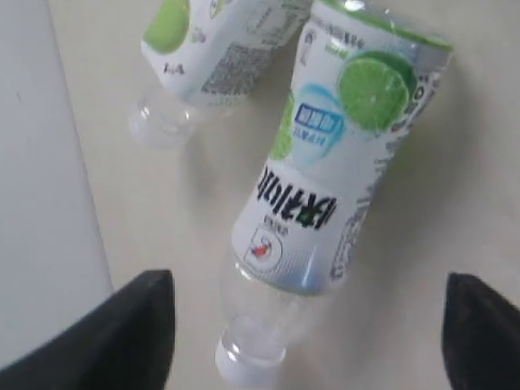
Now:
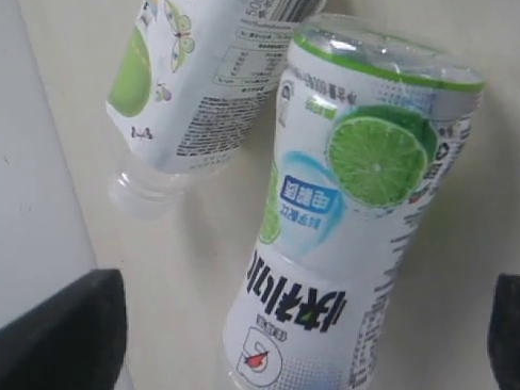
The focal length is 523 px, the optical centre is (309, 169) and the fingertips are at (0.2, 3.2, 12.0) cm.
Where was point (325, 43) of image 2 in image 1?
[344, 1]
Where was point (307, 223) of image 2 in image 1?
[314, 141]
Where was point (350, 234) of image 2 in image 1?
[345, 152]
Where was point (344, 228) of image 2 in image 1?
[342, 146]
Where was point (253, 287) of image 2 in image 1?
[263, 194]
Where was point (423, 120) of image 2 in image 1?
[409, 66]
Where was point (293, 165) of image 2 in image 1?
[308, 95]
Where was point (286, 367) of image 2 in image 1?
[284, 256]
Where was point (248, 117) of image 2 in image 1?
[261, 67]
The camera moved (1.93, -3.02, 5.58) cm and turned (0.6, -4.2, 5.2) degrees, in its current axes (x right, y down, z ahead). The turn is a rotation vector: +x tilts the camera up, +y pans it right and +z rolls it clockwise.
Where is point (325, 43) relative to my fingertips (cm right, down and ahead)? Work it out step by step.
Match in image 1: (344, 1)
Lens distortion: small
Without the rotation = (344, 1) rotated by (-0.6, 4.2, -5.2) degrees = (367, 2)
Shift in x = 367 − 325 = 42 px
Pixels from centre = 367 − 309 = 58 px
Depth = (focal length × move right − pixels from centre × move ahead) ÷ shift = (523 × 1.93 − 58 × 5.58) ÷ 42 = (1009.39 − 323.64) ÷ 42 = 685.75 ÷ 42 = 16.3 cm
Right of the camera = (x − centre x) × depth ÷ focal length = (325 − 309) × 16.3 ÷ 523 = 0.5 cm
Down from the camera = (y − centre y) × depth ÷ focal length = (43 − 169) × 16.3 ÷ 523 = -3.9 cm
From the fingertips = (right, down, depth) − fingertips = (0.5, -3.9, 16.3) − (0.2, 3.2, 12.0) = (0.3, -7.1, 4.3) cm
Would closing now pinch that exact spot? no
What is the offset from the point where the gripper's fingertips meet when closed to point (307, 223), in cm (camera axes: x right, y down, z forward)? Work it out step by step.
Match in image 1: (314, 141)
Lens distortion: small
Without the rotation = (314, 141) rotated by (-0.6, 4.2, -5.2) degrees = (350, 144)
Shift in y = 144 − 223 = -79 px
Pixels from centre = 144 − 169 = -25 px
Depth = (focal length × move down − pixels from centre × move ahead) ÷ shift = (523 × (-3.02) − (-25) × 5.58) ÷ (-79) = (-1579.46 − (-139.5)) ÷ (-79) = -1439.96 ÷ (-79) = 18.2 cm
Right of the camera = (x − centre x) × depth ÷ focal length = (307 − 309) × 18.2 ÷ 523 = -0.1 cm
Down from the camera = (y − centre y) × depth ÷ focal length = (223 − 169) × 18.2 ÷ 523 = 1.9 cm
From the fingertips = (right, down, depth) − fingertips = (-0.1, 1.9, 18.2) − (0.2, 3.2, 12.0) = (-0.3, -1.3, 6.2) cm
Would closing now pinch that exact spot? no
